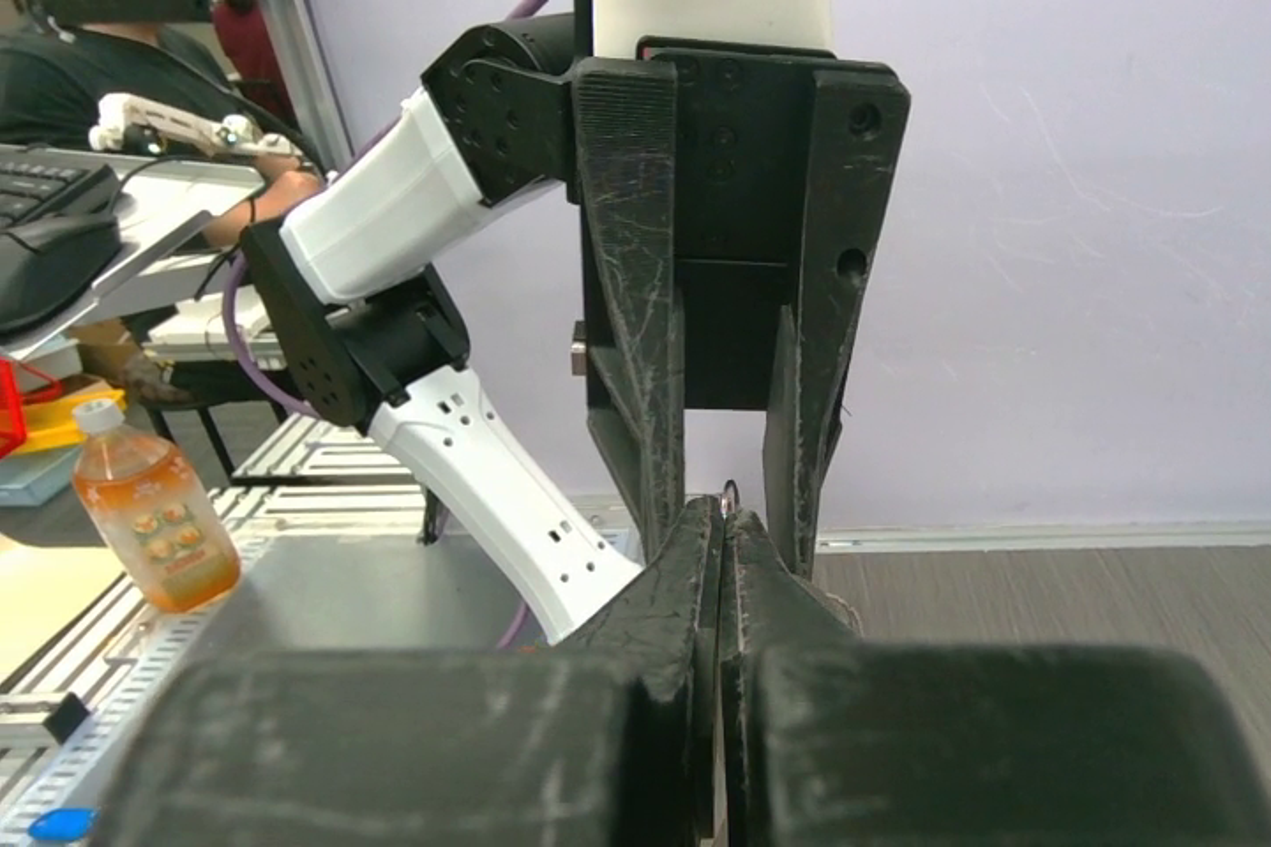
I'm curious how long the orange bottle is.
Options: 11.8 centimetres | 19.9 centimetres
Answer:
19.9 centimetres
